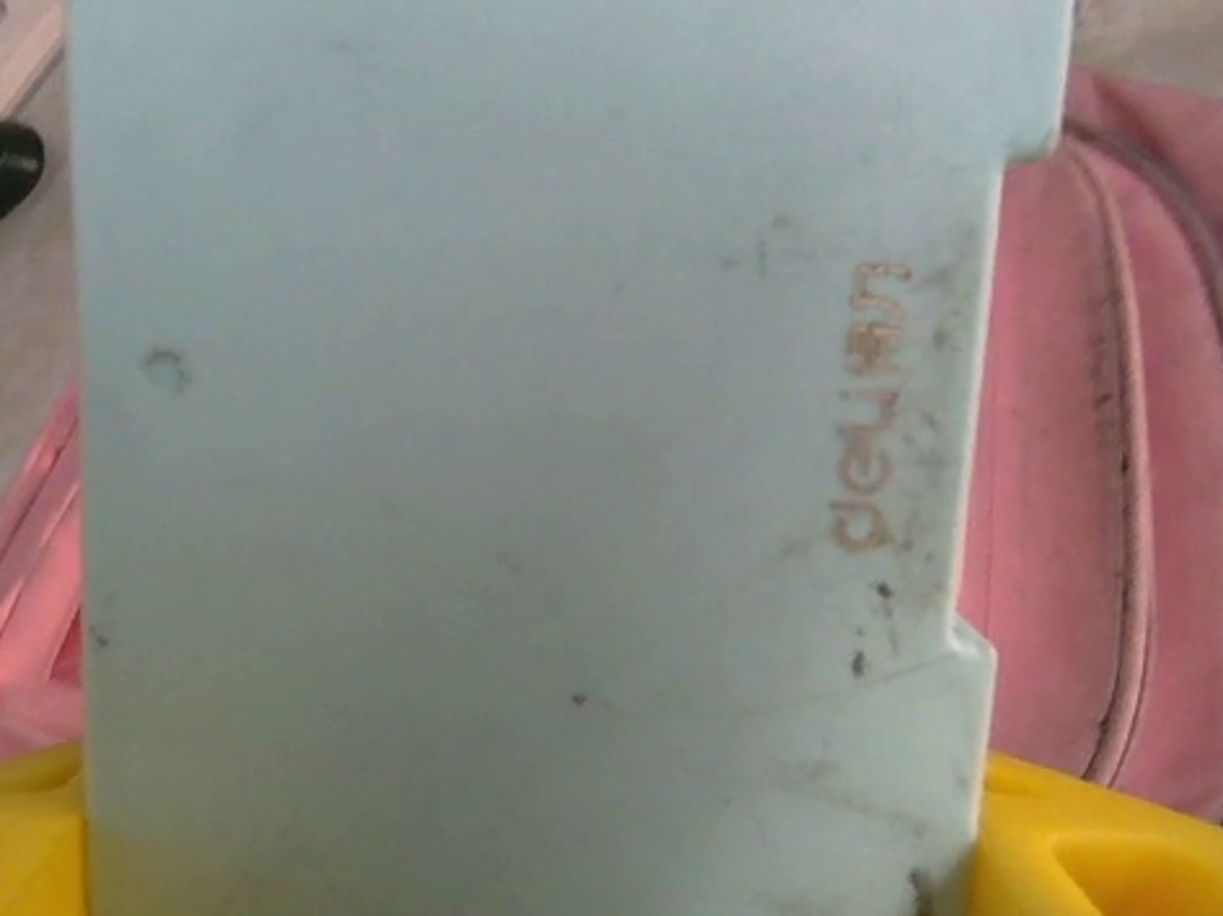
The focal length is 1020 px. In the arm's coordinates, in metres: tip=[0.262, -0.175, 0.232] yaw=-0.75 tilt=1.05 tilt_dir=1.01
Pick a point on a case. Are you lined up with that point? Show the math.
Case: pixel (523, 412)
Going straight down, the gripper lands at: (513, 791)
Gap right in the image ≈ 0.014 m
Gap up in the image ≈ 0.014 m
Image right, in the arm's axes = (cos(yaw), sin(yaw)) = (cos(-0.75), sin(-0.75)) = (0.732, -0.682)
Image up, in the arm's axes = (-sin(yaw), cos(yaw)) = (0.682, 0.732)
Move = gap right × image right + gap up × image up = 0.014 × (0.732, -0.682) + 0.014 × (0.682, 0.732) = (0.020, 0.001) m
New position = tip + move = (0.262, -0.175) + (0.020, 0.001) = (0.282, -0.174) m
Distance to move = √(0.020² + 0.001²) = 0.02002 m
Lined up (within 0.02 m)? 0.02002 ≥ 0.02, so no
